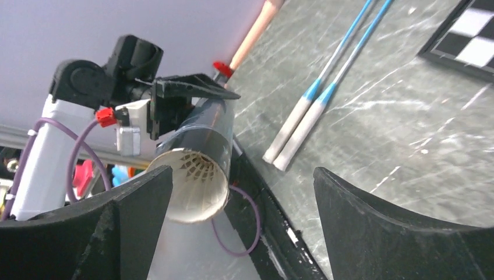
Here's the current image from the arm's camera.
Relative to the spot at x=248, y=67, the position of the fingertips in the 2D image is lower.
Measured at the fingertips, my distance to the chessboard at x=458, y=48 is 41.1 cm.
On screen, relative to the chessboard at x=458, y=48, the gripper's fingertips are lower.
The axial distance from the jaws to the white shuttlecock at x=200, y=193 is 2.0 cm.
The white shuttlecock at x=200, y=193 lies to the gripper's left.
